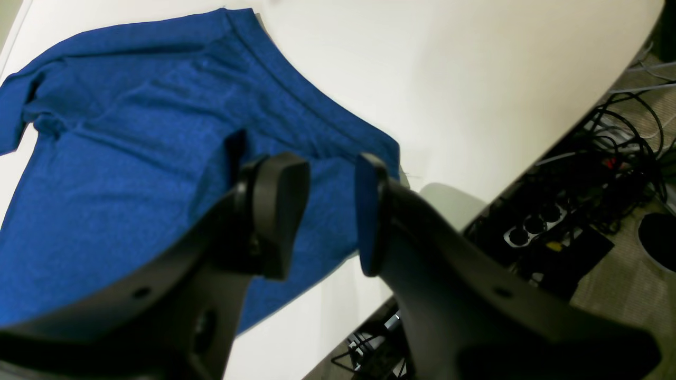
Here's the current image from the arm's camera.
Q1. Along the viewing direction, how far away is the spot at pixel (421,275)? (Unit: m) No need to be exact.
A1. 0.07

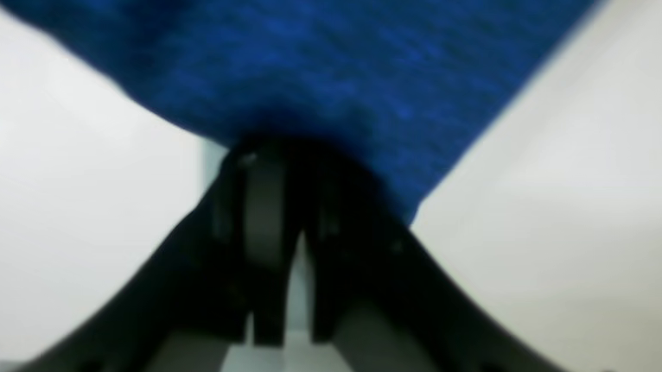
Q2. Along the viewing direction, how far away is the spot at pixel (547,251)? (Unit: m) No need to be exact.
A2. 0.12

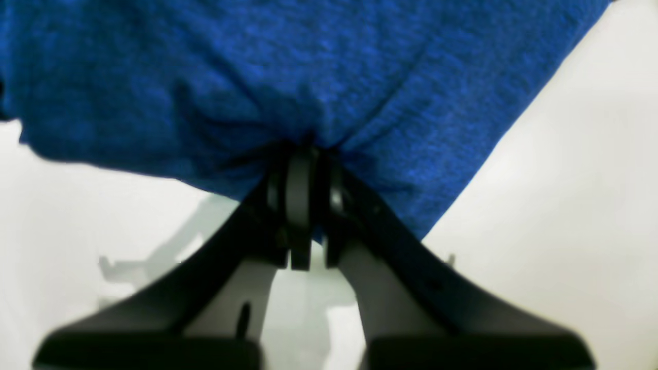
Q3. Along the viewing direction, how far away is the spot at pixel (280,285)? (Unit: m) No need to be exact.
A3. 0.13

